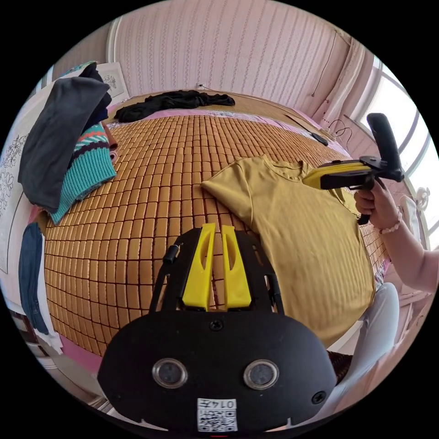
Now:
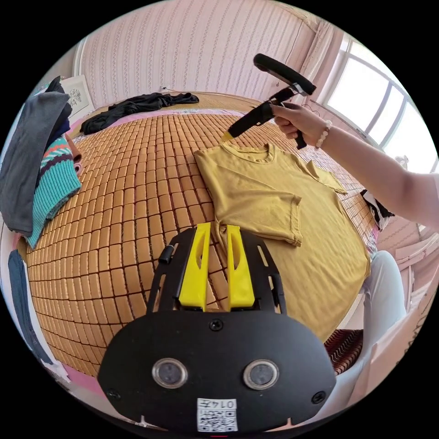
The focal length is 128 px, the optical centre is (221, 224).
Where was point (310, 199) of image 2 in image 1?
[331, 222]
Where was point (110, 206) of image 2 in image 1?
[145, 200]
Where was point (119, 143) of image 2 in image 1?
[155, 138]
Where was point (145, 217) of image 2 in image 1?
[178, 217]
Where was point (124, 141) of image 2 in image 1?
[161, 137]
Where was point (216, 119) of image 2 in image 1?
[251, 126]
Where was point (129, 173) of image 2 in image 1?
[166, 171]
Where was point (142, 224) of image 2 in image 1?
[175, 223]
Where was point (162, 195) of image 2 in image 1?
[196, 199]
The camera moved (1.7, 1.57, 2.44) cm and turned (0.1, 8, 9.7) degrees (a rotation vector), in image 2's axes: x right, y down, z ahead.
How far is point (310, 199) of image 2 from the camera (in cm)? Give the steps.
Match in image 1: (331, 222)
Lens distortion: too large to triangulate
Estimated depth ≈ 31.7 cm
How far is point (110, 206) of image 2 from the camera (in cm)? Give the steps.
Match in image 1: (145, 200)
Lens distortion: too large to triangulate
Estimated depth ≈ 19.7 cm
